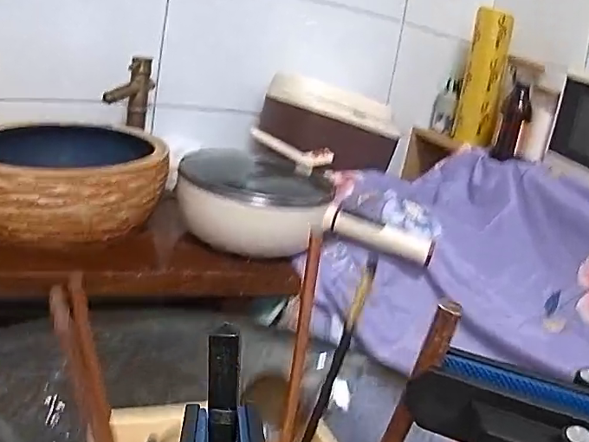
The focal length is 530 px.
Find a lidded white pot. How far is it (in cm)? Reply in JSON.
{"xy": [256, 210], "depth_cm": 83.3}
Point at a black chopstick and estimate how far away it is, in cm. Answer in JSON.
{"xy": [223, 374], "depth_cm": 12.2}
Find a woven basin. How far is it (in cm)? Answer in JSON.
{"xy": [61, 186], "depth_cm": 74.7}
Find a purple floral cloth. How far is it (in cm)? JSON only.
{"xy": [528, 252], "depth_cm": 92.3}
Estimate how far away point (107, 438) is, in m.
0.30
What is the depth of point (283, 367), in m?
0.65
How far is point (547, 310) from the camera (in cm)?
83.5
